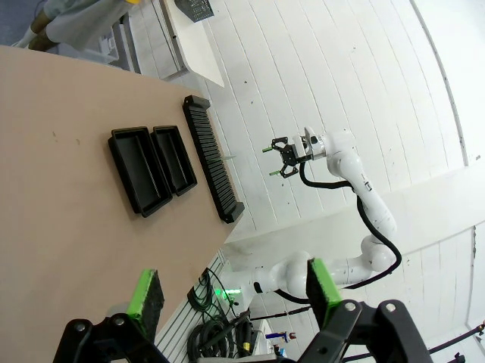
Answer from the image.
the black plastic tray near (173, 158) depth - 77.4 cm
